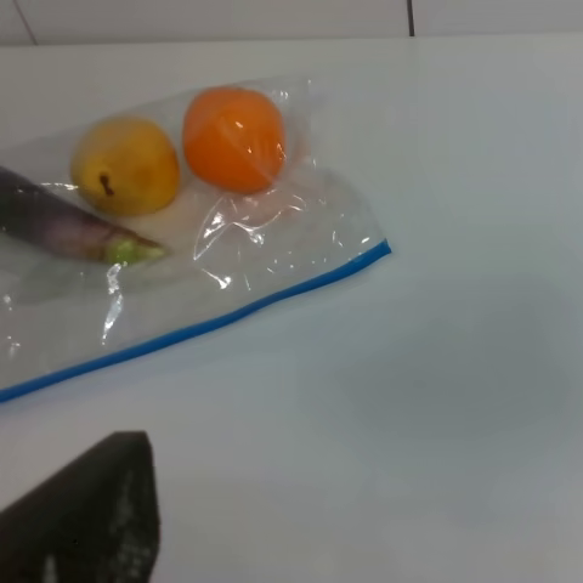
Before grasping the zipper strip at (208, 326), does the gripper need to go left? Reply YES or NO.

YES

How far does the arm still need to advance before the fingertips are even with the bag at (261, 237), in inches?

approx. 15.5 in

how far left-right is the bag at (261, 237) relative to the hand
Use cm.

left: 8.0 cm

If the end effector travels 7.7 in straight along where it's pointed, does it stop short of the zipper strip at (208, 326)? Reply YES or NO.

YES

